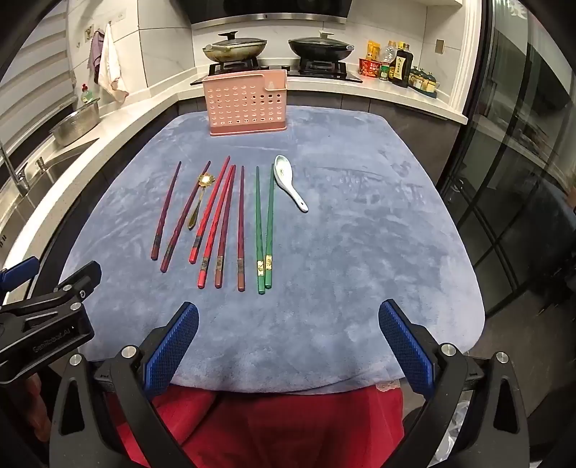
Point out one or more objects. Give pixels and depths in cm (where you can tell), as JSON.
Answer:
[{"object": "white ceramic spoon", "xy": [288, 184], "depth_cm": 34.7}, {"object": "gold spoon", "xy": [197, 201], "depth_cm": 32.8}, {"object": "pink perforated utensil holder", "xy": [247, 104], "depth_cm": 41.9}, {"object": "blue cloth", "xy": [341, 252], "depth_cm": 27.1}, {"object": "glass door", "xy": [522, 179]}]

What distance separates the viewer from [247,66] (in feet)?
2.767

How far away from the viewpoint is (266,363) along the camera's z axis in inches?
7.53

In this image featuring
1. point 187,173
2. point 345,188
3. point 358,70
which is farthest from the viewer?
point 358,70

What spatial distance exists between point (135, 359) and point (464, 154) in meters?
1.364

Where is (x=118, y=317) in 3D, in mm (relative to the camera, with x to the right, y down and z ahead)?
(-214, 94, 207)

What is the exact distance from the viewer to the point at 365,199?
1.095ft

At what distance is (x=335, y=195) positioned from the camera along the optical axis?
0.337 meters

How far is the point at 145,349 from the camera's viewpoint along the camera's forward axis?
2.67 inches

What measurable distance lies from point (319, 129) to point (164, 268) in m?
0.454

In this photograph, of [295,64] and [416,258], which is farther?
[295,64]

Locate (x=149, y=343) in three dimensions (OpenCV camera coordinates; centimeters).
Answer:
(-5.8, 4.2, 7.2)

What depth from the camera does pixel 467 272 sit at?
0.249 metres

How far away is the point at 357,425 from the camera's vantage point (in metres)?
0.164

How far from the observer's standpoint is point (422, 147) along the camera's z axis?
877mm

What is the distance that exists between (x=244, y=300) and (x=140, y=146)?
648 millimetres

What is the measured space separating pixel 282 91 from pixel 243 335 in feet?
1.543

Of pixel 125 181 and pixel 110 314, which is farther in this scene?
pixel 125 181
